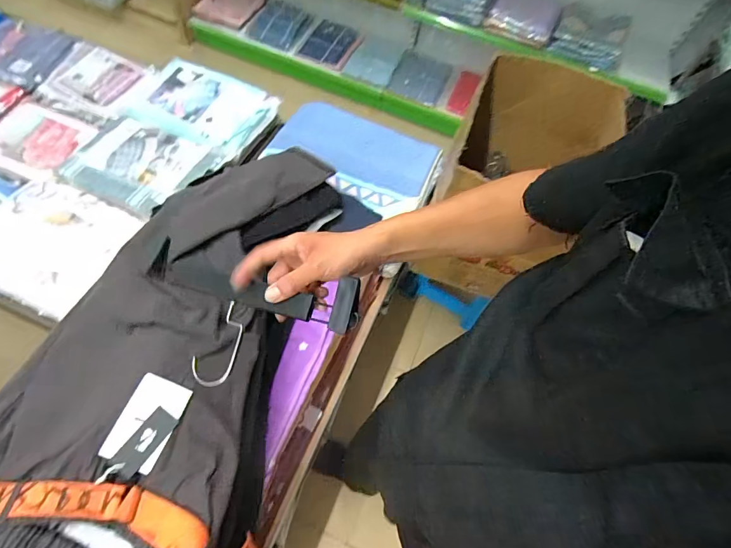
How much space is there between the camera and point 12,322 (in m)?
1.322

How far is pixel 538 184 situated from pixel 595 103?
107.6cm

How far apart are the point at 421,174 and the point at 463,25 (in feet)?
3.968

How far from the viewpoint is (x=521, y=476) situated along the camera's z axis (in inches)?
11.48

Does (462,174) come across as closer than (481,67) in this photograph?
Yes

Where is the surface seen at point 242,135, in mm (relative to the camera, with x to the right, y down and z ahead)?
(-398, -448, 1259)

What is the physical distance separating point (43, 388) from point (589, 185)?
0.716m

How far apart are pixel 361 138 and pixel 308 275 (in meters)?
0.925

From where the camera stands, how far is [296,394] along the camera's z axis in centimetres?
83.5

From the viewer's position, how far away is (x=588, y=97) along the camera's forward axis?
1.204 meters

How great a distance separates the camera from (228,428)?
60.0 centimetres

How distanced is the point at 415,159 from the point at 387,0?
3.621 feet

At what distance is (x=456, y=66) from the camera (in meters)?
2.482

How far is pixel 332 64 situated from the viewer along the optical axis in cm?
226.2

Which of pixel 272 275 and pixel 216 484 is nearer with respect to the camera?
pixel 272 275

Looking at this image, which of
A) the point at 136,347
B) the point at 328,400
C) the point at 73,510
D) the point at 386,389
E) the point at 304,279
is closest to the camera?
the point at 304,279

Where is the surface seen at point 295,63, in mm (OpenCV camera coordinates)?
(-401, -1190, 2213)

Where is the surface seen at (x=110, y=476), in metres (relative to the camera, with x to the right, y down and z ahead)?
(-0.353, 0.280, 0.524)

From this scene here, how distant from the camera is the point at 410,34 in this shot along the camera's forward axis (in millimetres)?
2400

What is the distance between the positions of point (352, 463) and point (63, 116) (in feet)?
4.958

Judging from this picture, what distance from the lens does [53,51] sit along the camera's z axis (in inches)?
53.89

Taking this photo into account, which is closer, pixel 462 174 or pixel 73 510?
pixel 73 510

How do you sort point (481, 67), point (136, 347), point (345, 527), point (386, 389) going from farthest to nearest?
1. point (481, 67)
2. point (386, 389)
3. point (345, 527)
4. point (136, 347)
